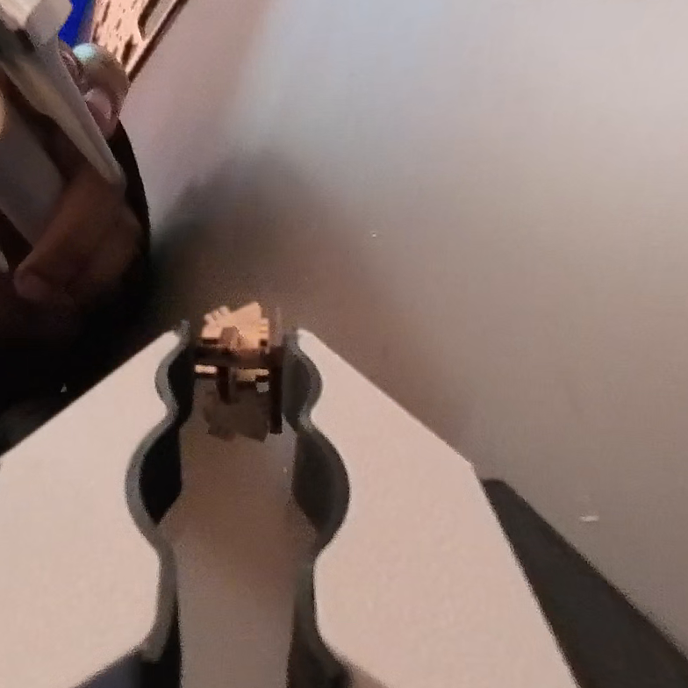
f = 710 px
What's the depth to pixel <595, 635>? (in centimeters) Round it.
8 cm
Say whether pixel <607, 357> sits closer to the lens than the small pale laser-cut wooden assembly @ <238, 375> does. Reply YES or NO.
YES
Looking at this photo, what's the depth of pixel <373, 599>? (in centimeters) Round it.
8 cm
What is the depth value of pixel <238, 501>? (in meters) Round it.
0.19 m
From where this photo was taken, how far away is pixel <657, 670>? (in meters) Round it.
0.07 m
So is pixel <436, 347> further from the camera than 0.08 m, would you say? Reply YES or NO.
YES
